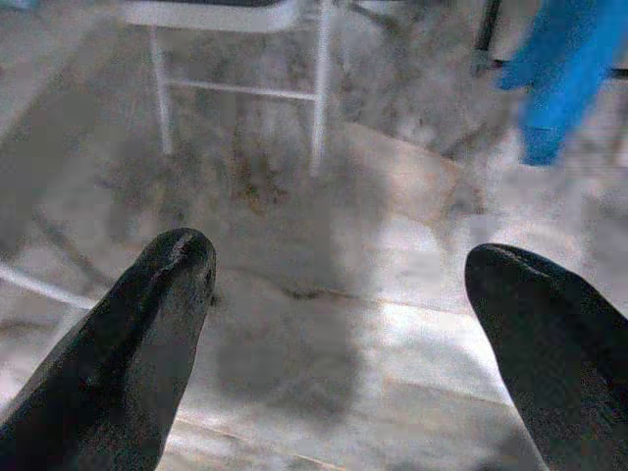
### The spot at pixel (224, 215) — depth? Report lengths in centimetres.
91.0 centimetres.

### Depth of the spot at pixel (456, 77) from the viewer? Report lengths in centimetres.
109.7 centimetres.

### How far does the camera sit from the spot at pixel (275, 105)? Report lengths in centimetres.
108.0 centimetres.

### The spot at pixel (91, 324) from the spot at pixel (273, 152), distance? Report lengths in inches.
37.7 inches.

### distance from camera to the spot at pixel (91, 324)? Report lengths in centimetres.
6.4 centimetres.

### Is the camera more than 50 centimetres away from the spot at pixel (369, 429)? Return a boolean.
True

